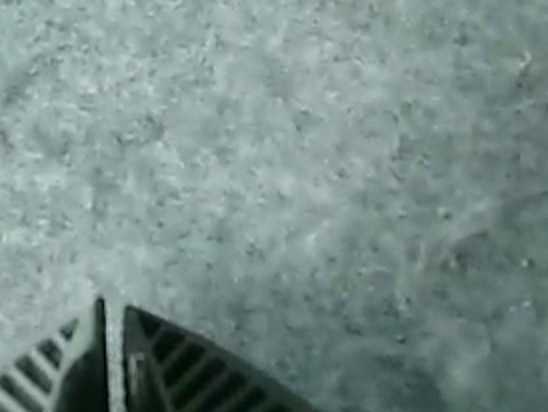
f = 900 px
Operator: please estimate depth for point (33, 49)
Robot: It's roughly 0.168 m from the lens.
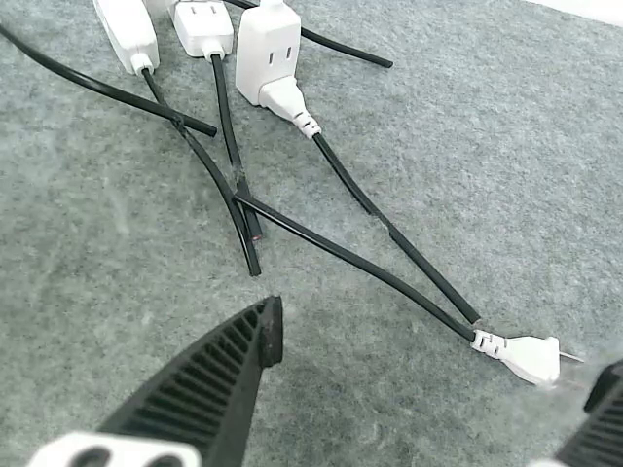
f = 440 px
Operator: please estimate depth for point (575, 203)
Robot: It's roughly 0.276 m from the lens.
